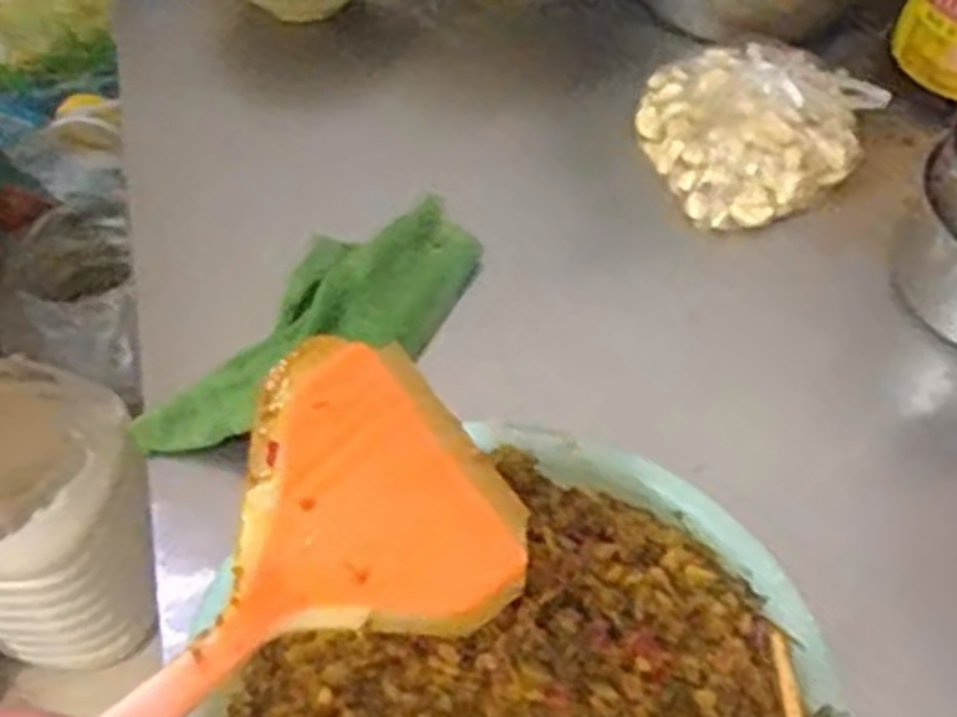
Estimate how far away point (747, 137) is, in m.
0.744
